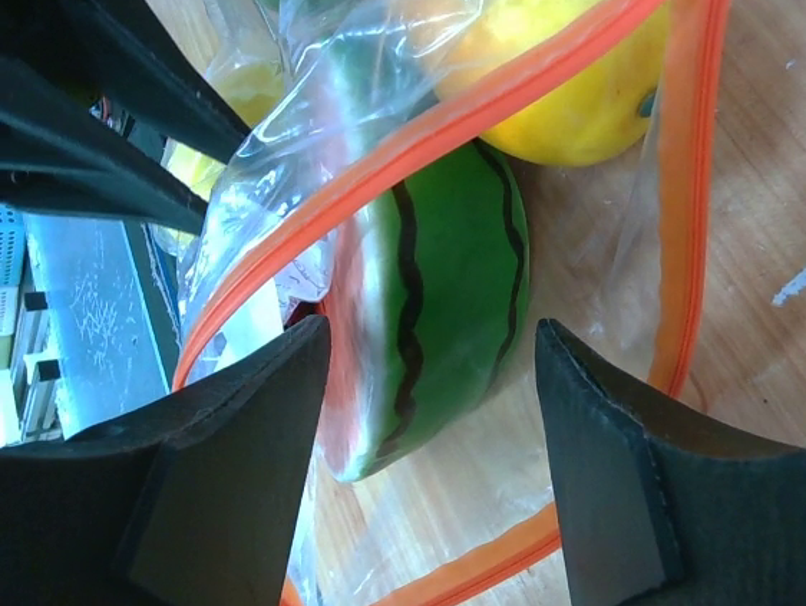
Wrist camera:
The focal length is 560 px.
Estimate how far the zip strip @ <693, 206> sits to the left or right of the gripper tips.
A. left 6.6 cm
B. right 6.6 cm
B.
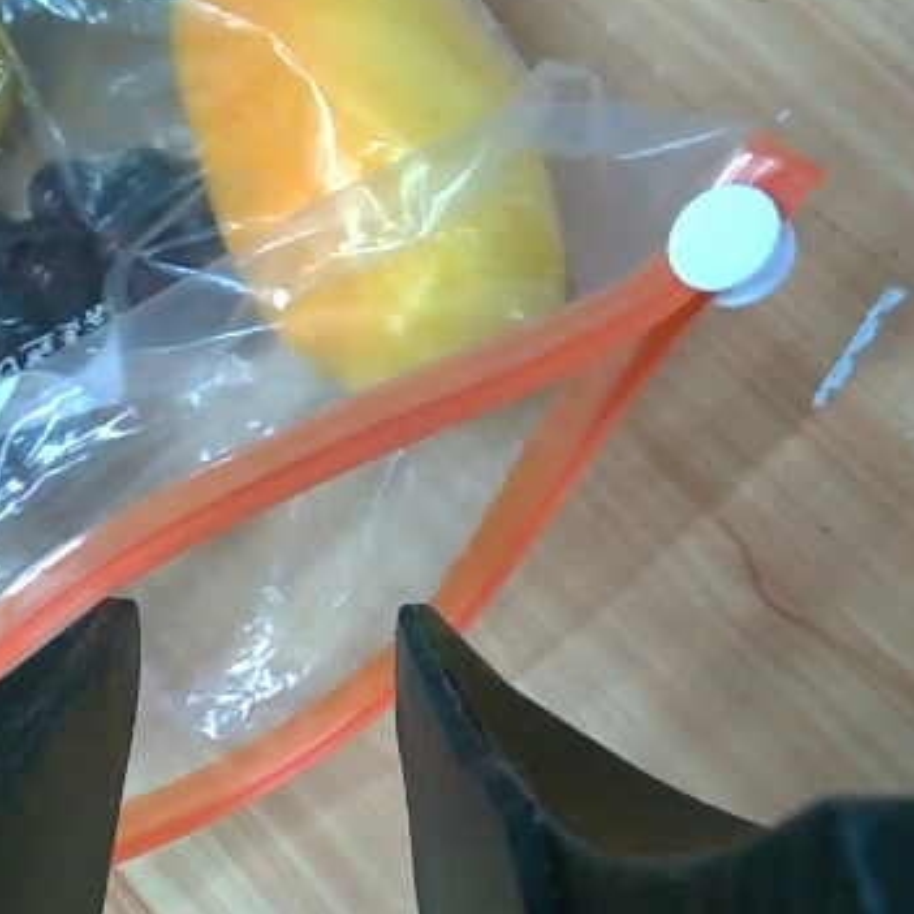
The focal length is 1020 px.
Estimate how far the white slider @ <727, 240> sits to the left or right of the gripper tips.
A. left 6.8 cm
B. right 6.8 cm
B.
